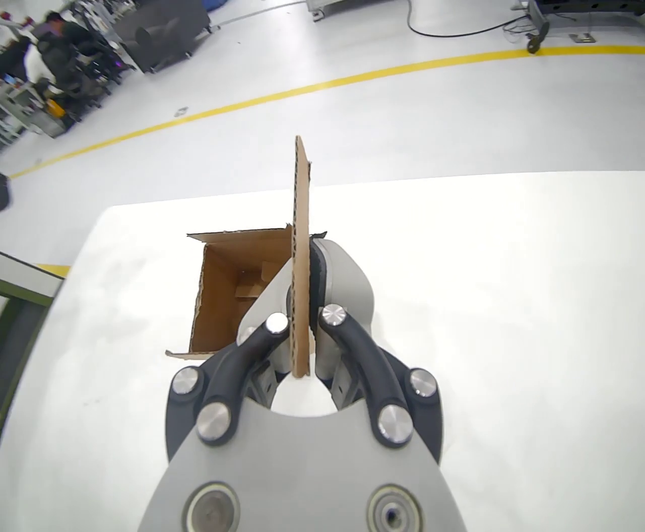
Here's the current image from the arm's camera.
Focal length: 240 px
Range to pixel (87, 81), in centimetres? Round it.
235 cm

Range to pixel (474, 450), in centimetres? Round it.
18 cm

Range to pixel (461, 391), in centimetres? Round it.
21 cm

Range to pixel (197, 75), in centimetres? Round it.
226 cm

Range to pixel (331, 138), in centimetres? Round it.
134 cm

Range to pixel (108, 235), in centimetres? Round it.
47 cm

